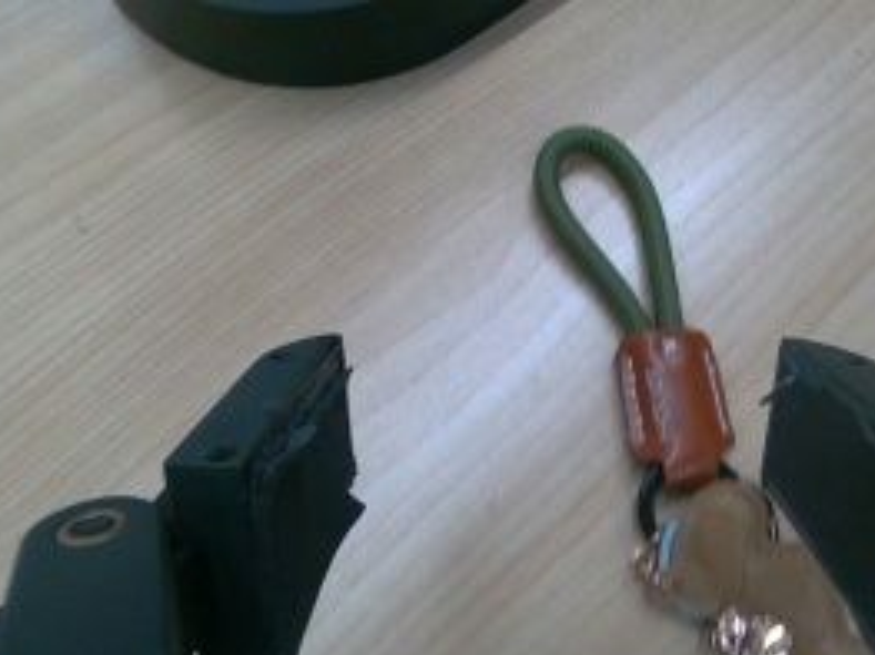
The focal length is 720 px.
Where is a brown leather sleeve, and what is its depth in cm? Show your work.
Pixel: (673, 397)
Endpoints: (659, 332), (690, 485)
Size in the image = √((690 − 659)² + (485 − 332)²) = 156 px
Real size ≈ 3.9 cm
Depth = focal length × real size ÷ size in the image = 720 × 3.9 ÷ 156 = 18.0 cm
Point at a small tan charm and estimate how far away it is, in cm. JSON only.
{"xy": [743, 590], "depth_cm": 16.7}
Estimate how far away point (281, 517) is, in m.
0.078
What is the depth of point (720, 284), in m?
0.199
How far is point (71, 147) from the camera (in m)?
0.205
